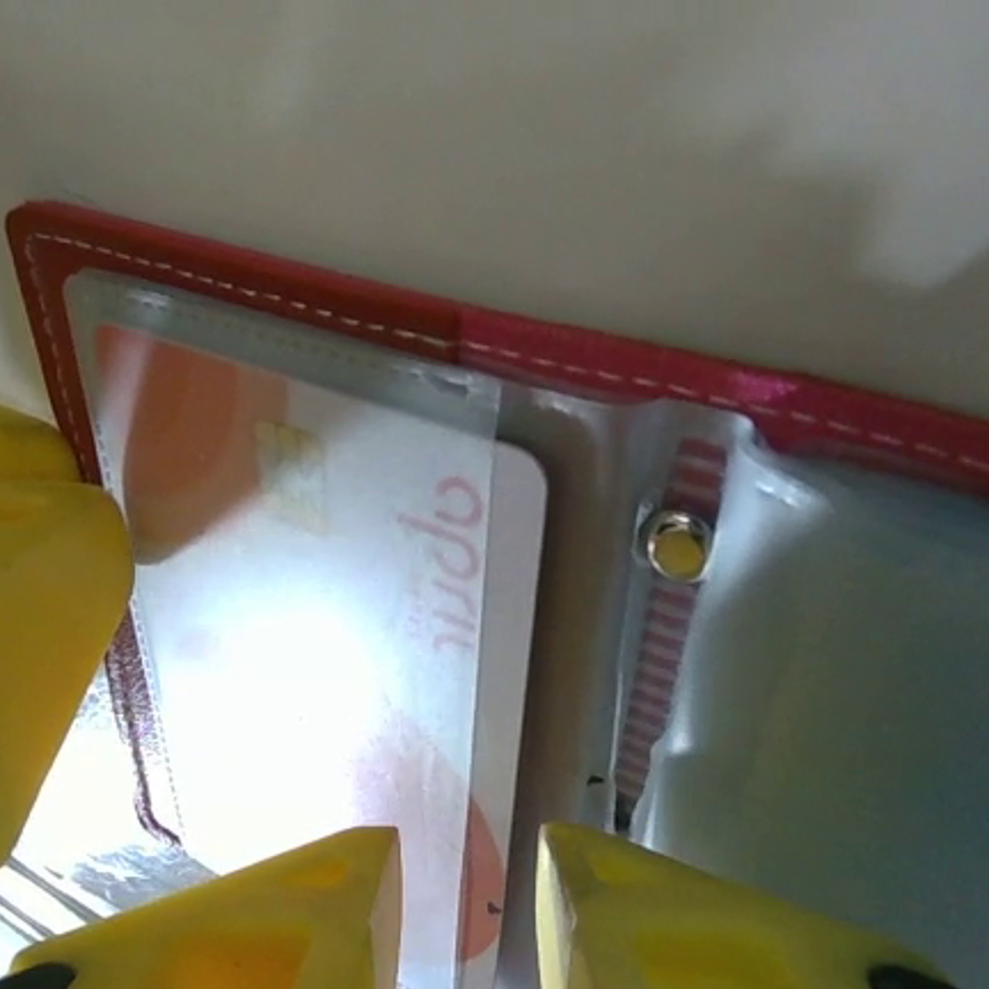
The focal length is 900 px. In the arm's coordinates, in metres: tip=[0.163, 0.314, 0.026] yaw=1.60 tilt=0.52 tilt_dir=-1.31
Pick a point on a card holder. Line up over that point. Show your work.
Card holder: at (637, 433)
Going straight down, the gripper lands at: (503, 822)
Gap right in the image ≈ 0.009 m
Gap up in the image ≈ 0.049 m
Image right, in the arm's axes = (cos(yaw), sin(yaw)) = (cos(1.60), sin(1.60)) = (-0.029, 1.000)
Image up, in the arm's axes = (-sin(yaw), cos(yaw)) = (-1.000, -0.029)
Move = gap right × image right + gap up × image up = 0.009 × (-0.029, 1.000) + 0.049 × (-1.000, -0.029) = (-0.049, 0.008) m
New position = tip + move = (0.163, 0.314) + (-0.049, 0.008) = (0.114, 0.322) m
Distance to move = √((-0.049)² + 0.008²) = 0.050 m
Lined up to begin with (within 0.02 m)? 0.050 ≥ 0.02, so no
